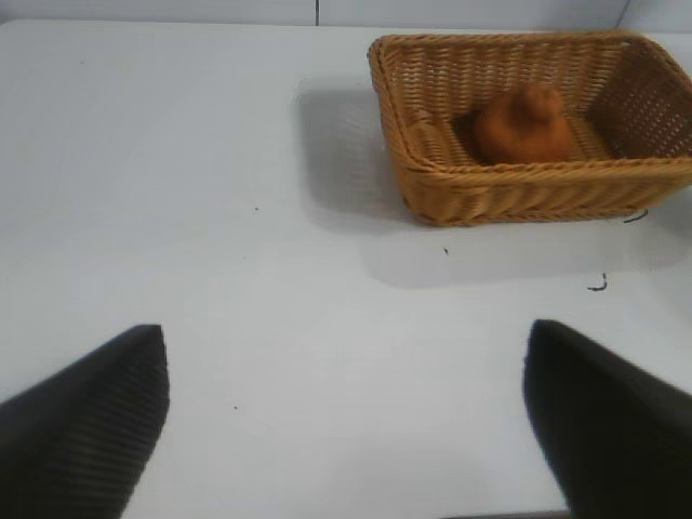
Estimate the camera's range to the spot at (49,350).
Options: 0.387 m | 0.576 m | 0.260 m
0.387 m

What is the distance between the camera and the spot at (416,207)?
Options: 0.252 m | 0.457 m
0.457 m

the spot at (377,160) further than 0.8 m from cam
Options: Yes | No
No

